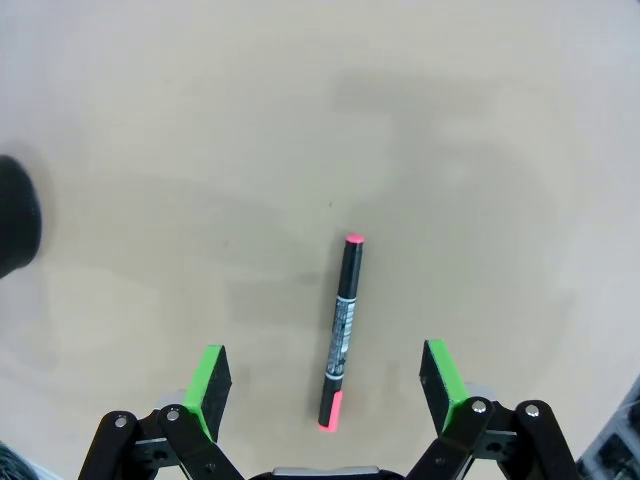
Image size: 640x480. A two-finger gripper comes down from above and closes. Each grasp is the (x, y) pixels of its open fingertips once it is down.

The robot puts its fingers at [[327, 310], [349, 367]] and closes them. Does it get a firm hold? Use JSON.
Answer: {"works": false, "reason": "slips"}

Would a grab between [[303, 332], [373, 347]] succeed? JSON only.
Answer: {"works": true}

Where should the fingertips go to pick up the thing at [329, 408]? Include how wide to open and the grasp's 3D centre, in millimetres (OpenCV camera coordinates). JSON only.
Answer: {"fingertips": [[310, 340], [365, 344]], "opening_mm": 33, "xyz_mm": [11, 54, 209]}

